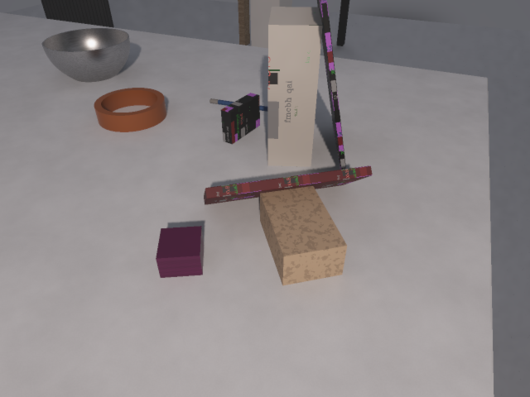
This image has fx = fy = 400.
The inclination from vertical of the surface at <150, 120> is 0 deg.
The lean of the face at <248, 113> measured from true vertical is 0 deg.
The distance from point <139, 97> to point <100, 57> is 11 cm.
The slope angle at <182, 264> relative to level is 90 deg.
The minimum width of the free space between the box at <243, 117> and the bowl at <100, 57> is 27 cm.
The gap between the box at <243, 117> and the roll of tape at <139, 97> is 11 cm.
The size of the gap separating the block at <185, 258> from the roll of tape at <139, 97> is 24 cm.
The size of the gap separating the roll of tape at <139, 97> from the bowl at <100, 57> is 9 cm.
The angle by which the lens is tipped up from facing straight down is 53 deg.
